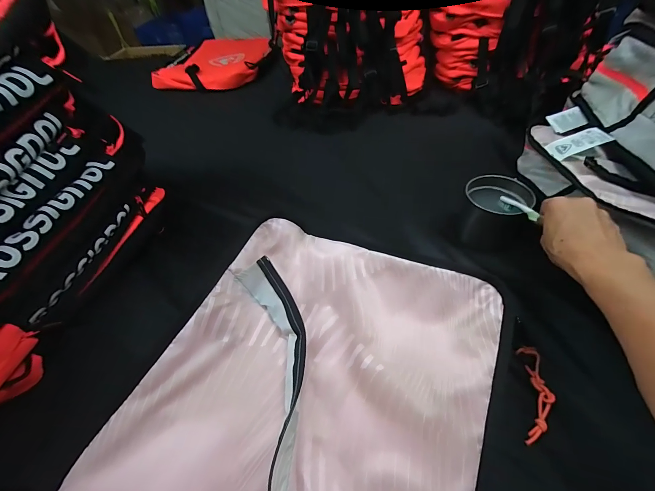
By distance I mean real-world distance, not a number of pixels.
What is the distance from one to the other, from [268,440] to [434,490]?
0.170 m

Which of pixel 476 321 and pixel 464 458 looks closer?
pixel 464 458

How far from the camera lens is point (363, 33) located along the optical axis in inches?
31.06

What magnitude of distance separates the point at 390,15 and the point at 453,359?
851mm

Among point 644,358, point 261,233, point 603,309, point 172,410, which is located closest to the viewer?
point 644,358

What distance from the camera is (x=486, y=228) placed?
1.750ft

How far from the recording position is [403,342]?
1.176ft

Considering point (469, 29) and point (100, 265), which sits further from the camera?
point (469, 29)

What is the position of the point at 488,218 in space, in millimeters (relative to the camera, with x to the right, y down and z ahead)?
(282, -47, 534)

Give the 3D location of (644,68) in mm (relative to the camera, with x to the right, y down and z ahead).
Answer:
(425, -238, 408)

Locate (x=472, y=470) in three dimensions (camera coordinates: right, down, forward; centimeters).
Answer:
(13.6, 21.1, 28.5)

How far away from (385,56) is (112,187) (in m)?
0.739

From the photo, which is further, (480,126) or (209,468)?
(480,126)

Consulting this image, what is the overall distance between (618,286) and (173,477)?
17.58 inches

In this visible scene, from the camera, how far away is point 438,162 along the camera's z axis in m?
0.757

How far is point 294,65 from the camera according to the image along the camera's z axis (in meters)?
0.949

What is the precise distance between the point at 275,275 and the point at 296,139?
1.669ft

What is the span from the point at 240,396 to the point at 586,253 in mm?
395

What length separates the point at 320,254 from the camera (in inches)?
17.23

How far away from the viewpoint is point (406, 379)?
33.6 cm

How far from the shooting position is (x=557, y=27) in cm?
74.3

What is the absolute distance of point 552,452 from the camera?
13.15 inches

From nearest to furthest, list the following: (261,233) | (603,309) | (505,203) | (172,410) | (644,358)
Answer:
1. (644,358)
2. (603,309)
3. (172,410)
4. (261,233)
5. (505,203)
